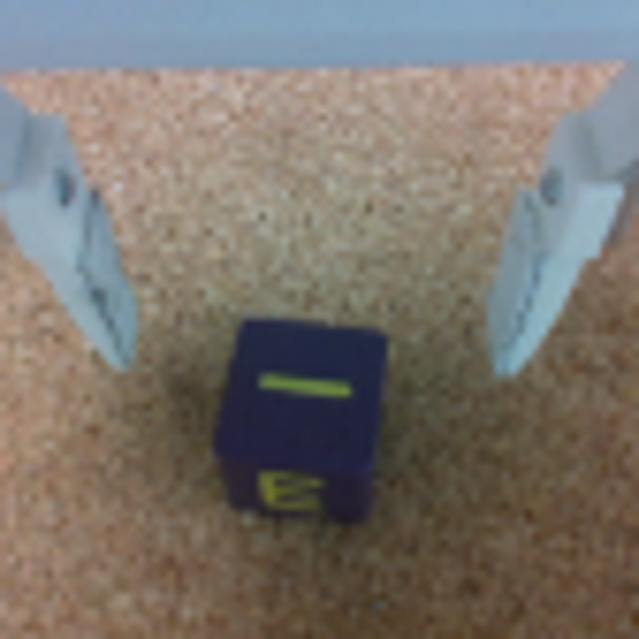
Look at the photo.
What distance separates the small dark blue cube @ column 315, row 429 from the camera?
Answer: Roughly 171 mm.
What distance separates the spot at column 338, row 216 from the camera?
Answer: Roughly 245 mm.
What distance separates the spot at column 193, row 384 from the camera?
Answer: Roughly 216 mm.
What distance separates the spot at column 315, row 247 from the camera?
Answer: Roughly 240 mm.
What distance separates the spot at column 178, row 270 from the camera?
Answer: Roughly 235 mm.
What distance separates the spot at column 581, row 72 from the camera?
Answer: Roughly 278 mm.
